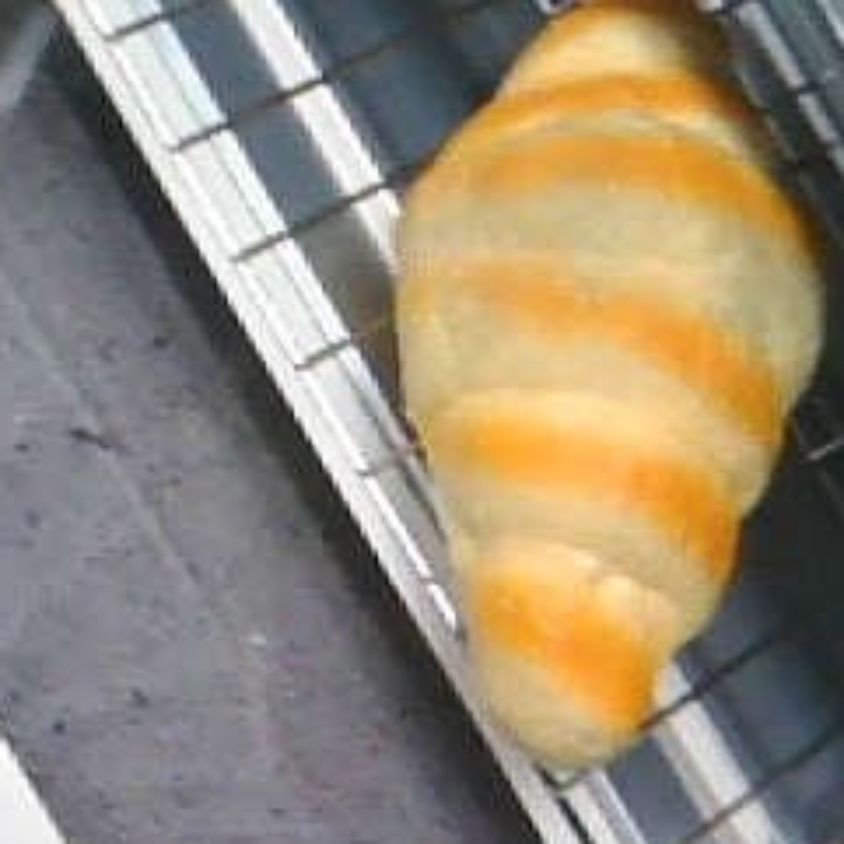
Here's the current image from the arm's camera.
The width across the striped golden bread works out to 2.9 inches.
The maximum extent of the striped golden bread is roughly 4.5 inches.
